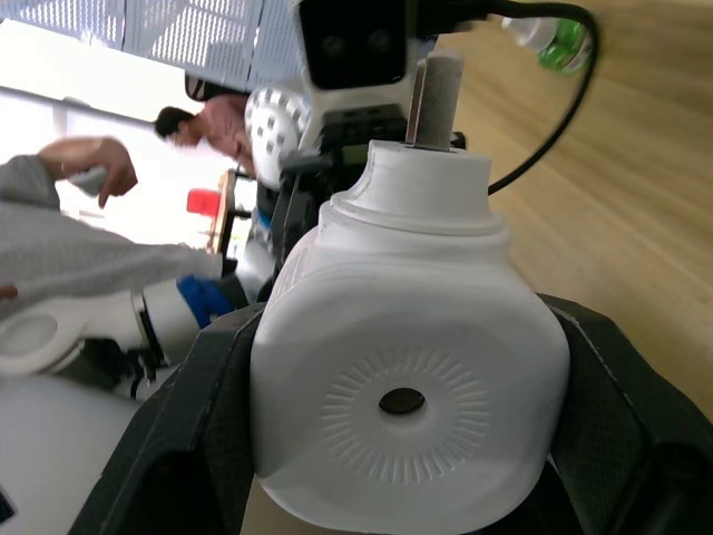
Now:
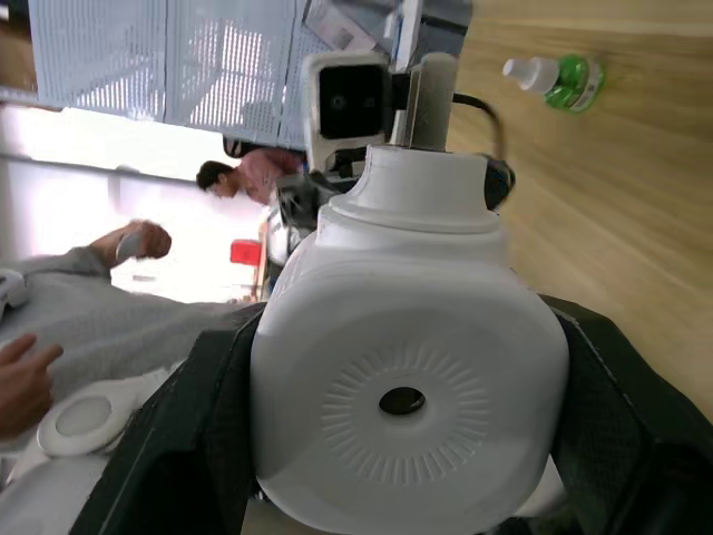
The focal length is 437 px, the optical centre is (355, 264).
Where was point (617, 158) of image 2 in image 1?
[604, 123]
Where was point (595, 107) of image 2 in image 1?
[587, 70]
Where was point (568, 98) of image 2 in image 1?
[562, 59]
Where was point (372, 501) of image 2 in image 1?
moved
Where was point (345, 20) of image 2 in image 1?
out of view
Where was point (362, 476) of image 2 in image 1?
moved
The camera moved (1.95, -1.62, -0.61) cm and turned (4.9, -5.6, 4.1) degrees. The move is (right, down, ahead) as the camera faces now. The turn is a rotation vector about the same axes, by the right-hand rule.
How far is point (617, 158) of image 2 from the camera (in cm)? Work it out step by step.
Match in image 1: (604, 123)
Lens distortion: small
With the camera's turn undone = (604, 123) rotated by (-4.9, 5.6, -4.1) degrees = (646, 137)
Disparity in x = 646 - 617 = 29 px
Pixels from centre = 646 - 355 = 291 px
Depth = (focal length * move right - pixels from centre * move ahead) / disparity = (437 * 1.95 - 291 * (-0.61)) / 29 = (852.15 - (-177.51)) / 29 = 1029.66 / 29 = 35.5 cm
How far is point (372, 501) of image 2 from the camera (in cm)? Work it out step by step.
Match in image 1: it moved, so can't triangulate
Depth by eye ~ 8.3 cm
